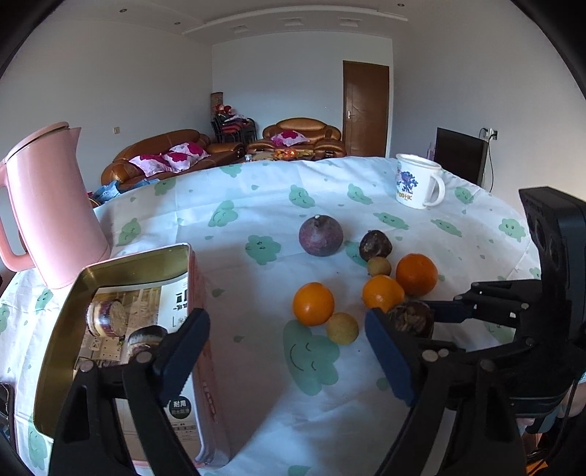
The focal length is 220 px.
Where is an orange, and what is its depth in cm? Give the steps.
Pixel: (312, 300)
Endpoints: (313, 282), (313, 325)
Size in the image = 325 − 282 = 43 px
Actual size ≈ 3.6 cm
Distance = focal length × actual size ÷ size in the image = 220 × 3.6 ÷ 43 = 18.4 cm
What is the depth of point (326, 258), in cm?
26.6
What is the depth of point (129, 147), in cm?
202.8
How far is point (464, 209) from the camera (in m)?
0.364
